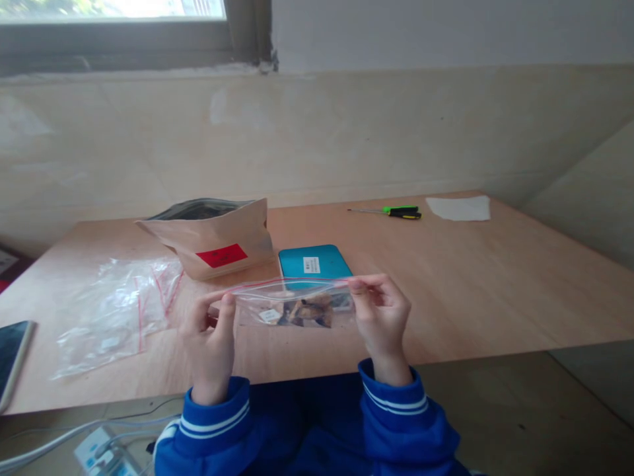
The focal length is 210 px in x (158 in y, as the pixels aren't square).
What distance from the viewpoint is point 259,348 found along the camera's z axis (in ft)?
1.013

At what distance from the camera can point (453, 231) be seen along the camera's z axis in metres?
0.577

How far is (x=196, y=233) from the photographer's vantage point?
0.259 meters

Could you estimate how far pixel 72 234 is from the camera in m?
0.464

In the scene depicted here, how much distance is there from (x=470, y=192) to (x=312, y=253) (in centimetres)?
60.1

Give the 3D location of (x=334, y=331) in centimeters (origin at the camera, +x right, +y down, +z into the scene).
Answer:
(2.7, 20.0, 34.5)

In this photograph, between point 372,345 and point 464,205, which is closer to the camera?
point 372,345

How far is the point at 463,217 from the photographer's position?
2.052 feet

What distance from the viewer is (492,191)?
72.5 cm

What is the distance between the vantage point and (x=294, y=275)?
0.395m

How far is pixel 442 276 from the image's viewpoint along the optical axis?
0.461m

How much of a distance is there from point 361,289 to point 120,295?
1.308 ft

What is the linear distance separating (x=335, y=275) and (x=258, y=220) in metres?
0.199

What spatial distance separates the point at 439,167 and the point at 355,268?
46.2 cm

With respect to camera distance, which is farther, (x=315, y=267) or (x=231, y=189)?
(x=231, y=189)

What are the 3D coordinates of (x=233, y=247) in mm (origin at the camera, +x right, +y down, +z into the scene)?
(-130, 20, 313)

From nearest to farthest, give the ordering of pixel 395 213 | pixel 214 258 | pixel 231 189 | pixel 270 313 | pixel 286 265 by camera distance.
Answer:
1. pixel 270 313
2. pixel 214 258
3. pixel 286 265
4. pixel 231 189
5. pixel 395 213

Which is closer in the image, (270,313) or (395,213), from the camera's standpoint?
(270,313)

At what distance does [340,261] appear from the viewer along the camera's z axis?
1.420 feet

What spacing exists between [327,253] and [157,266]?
1.147 feet

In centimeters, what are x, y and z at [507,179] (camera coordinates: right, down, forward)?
(53.8, -22.5, 69.8)

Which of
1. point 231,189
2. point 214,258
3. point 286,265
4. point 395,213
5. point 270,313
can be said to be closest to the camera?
point 270,313

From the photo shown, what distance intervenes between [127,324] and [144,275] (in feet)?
0.369
